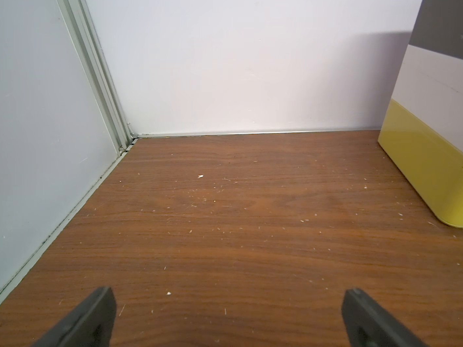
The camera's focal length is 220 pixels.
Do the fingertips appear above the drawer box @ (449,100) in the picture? no
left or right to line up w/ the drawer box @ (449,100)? right
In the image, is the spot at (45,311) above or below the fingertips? below
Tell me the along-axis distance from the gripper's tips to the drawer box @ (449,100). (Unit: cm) approx. 17.9 centimetres
